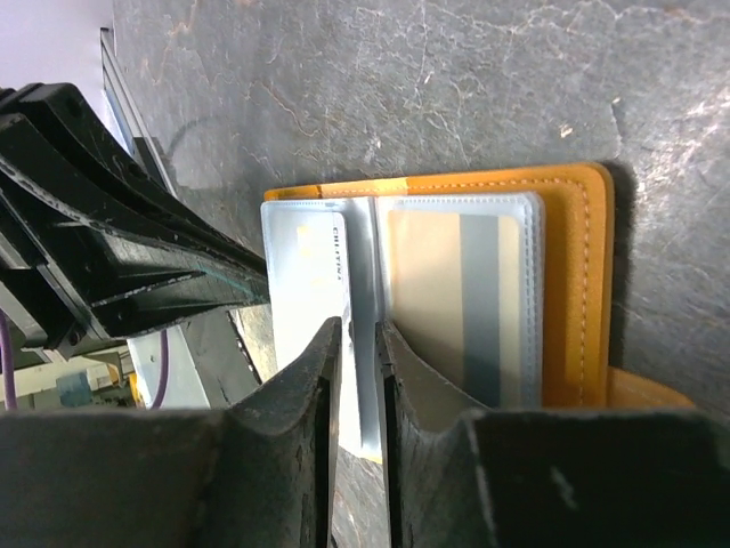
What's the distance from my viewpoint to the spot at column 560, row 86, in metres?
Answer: 0.091 m
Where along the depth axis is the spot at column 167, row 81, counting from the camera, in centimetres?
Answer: 33.6 cm
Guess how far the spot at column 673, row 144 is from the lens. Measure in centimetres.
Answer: 7.7 cm
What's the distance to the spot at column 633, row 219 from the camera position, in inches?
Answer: 3.3 in
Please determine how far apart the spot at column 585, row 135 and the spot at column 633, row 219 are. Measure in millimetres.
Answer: 19 mm
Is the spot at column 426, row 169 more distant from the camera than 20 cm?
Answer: no
